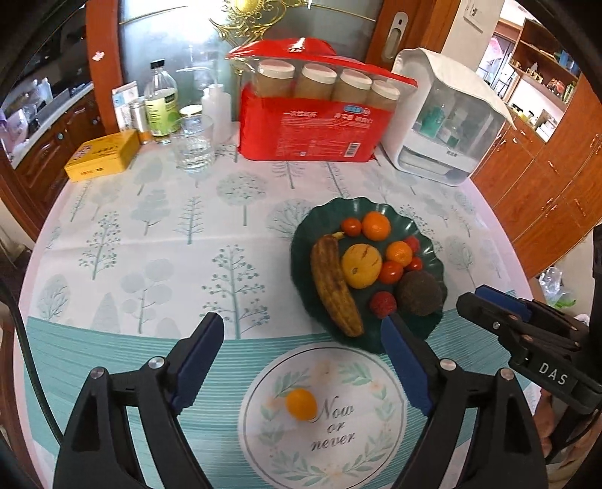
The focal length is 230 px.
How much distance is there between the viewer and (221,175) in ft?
1.239

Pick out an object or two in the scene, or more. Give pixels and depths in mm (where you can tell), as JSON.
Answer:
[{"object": "white dispenser box", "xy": [444, 120], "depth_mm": 365}, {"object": "yellow round fruit", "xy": [361, 265], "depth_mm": 262}, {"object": "browned banana", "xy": [335, 286], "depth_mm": 255}, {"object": "yellow tin", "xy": [102, 156]}, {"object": "dark avocado", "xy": [420, 292], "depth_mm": 255}, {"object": "dark green scalloped plate", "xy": [433, 245]}]

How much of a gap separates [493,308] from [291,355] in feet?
0.686

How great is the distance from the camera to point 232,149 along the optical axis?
16.64 inches

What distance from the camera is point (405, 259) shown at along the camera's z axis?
298 millimetres

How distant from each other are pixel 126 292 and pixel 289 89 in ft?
1.219

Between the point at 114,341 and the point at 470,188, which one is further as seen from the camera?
the point at 470,188

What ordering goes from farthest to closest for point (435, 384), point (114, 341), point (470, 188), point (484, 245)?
1. point (470, 188)
2. point (484, 245)
3. point (114, 341)
4. point (435, 384)

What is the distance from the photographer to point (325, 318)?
25.1 cm

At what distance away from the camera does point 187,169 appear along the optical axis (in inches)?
14.53

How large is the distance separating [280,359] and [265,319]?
0.167 ft

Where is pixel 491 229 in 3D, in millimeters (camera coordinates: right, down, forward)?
(505, -68, 452)

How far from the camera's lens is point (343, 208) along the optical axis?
0.348 meters

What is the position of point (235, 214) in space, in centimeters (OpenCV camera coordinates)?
(-9.6, -6.0, 33.5)

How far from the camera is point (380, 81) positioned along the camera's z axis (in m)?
0.305

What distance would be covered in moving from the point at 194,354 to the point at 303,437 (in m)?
0.203

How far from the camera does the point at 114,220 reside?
0.292 meters

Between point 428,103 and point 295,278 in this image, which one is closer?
point 295,278
